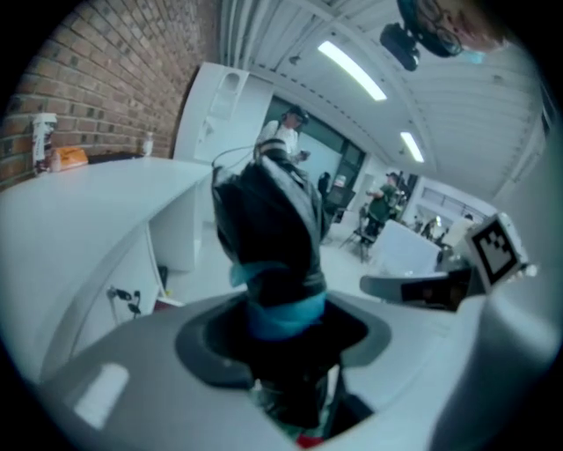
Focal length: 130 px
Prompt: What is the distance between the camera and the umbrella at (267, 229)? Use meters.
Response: About 0.08 metres

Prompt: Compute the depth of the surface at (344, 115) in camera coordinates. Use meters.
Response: About 2.65 metres

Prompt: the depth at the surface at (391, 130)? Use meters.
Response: About 2.30 metres

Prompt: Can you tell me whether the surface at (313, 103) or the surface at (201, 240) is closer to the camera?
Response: The surface at (201, 240)

